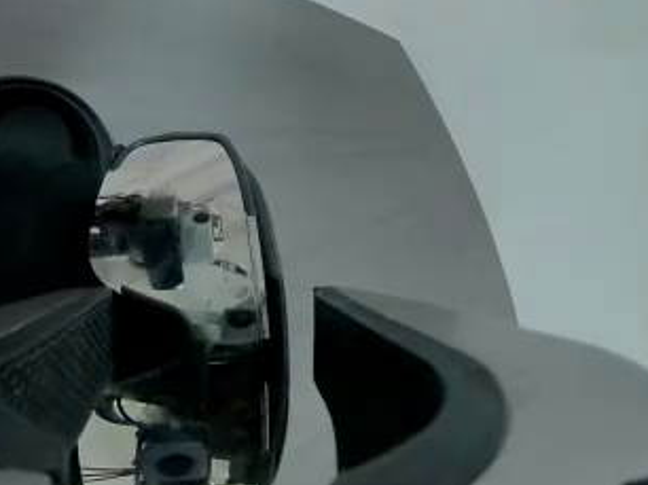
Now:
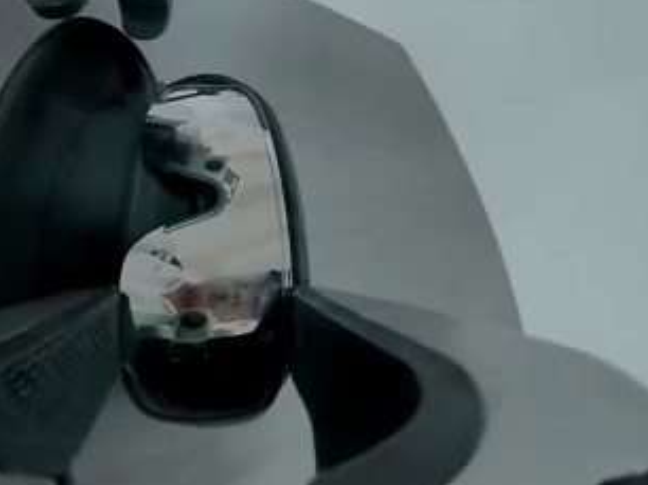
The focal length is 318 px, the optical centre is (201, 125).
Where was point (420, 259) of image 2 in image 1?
[417, 273]
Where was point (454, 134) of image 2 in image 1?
[448, 131]
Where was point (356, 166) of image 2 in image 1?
[351, 180]
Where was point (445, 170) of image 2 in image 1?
[441, 171]
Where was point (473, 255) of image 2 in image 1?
[469, 259]
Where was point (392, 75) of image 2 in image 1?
[386, 71]
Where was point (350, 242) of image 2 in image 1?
[345, 267]
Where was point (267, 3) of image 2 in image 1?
out of view
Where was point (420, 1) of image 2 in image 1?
out of view
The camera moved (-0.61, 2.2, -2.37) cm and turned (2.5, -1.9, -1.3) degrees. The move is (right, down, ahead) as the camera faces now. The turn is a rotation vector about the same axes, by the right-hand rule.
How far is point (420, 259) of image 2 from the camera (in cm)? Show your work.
Match in image 1: (417, 273)
Lens distortion: too large to triangulate
Depth: about 24.5 cm
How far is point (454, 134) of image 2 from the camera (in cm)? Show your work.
Match in image 1: (448, 131)
Lens distortion: too large to triangulate
Depth: about 44.3 cm
